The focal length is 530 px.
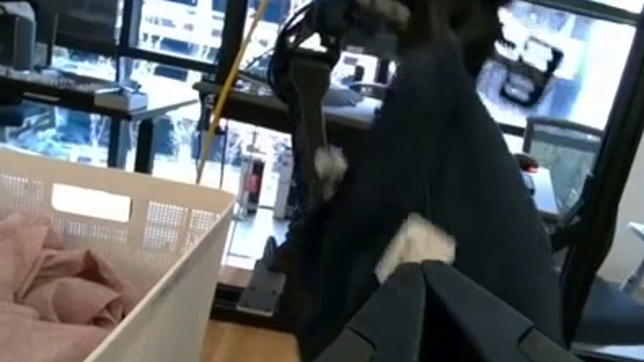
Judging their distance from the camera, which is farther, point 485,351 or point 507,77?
point 507,77

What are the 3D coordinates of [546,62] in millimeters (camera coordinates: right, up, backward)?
(181, 95, -413)

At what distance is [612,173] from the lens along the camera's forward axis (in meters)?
0.690

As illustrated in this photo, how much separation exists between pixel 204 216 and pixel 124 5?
123.17 inches

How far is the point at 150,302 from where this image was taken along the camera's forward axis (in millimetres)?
320

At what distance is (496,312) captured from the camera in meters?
0.075

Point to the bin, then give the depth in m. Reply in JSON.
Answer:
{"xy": [160, 302], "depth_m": 0.342}

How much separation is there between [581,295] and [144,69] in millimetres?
3123

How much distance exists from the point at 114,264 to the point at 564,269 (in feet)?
1.975

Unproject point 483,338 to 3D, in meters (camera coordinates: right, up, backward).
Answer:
(0.021, -0.021, -0.068)

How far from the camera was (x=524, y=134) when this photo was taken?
8.248ft

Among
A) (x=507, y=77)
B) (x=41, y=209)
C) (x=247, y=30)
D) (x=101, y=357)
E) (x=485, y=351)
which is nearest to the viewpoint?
(x=485, y=351)

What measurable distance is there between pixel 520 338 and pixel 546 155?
2.682 metres

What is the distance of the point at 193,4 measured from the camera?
10.914ft

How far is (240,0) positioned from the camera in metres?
1.173

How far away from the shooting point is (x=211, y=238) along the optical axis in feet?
1.517

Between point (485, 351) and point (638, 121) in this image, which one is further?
point (638, 121)

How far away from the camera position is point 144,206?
22.88 inches
